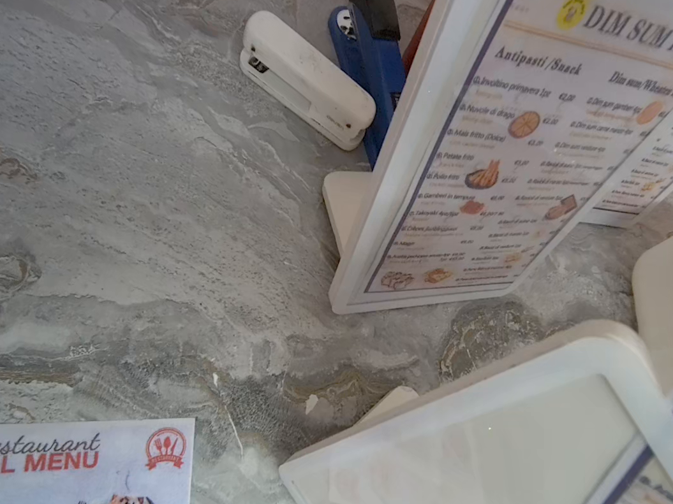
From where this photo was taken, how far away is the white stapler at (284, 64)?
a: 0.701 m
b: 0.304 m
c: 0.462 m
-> b
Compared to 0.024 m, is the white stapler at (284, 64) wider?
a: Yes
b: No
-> a
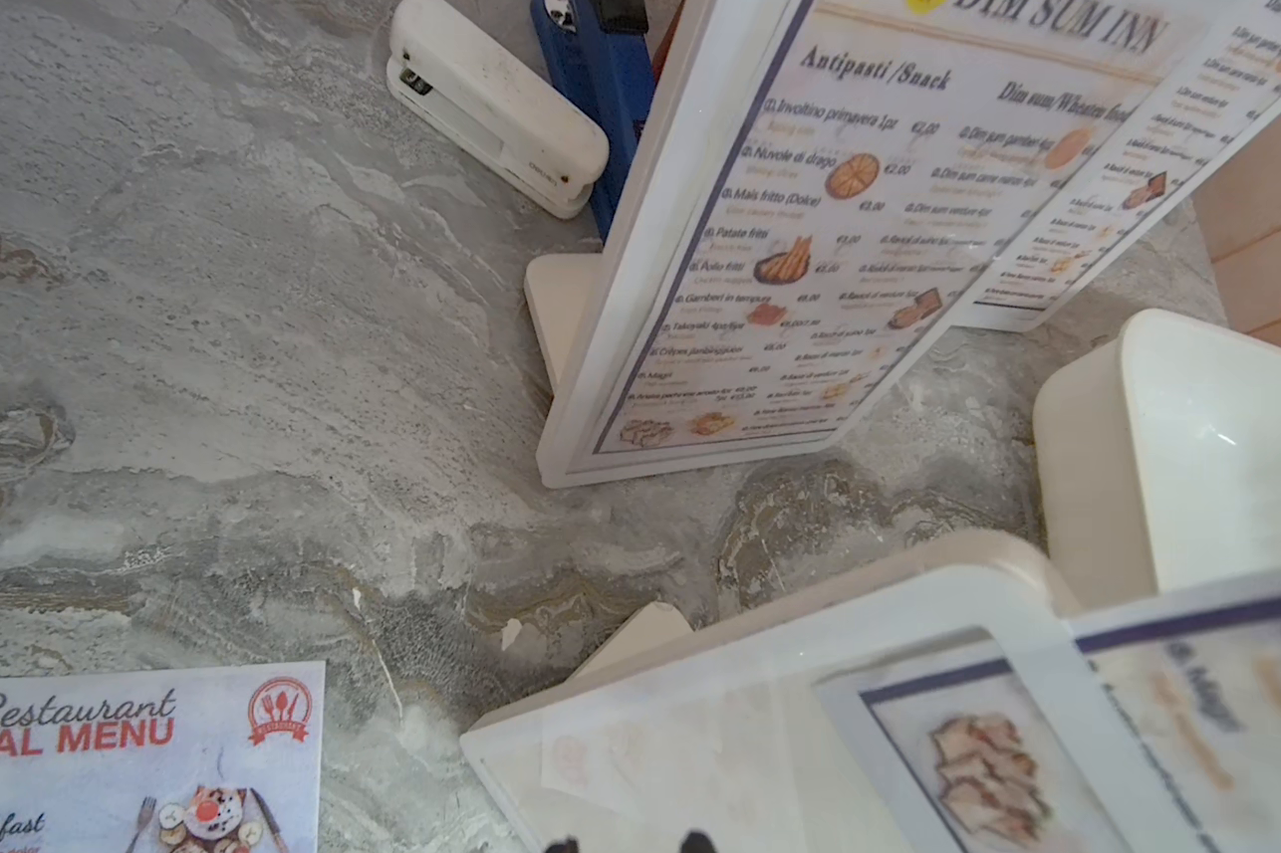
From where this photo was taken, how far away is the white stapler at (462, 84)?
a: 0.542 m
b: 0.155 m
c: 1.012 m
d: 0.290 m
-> d
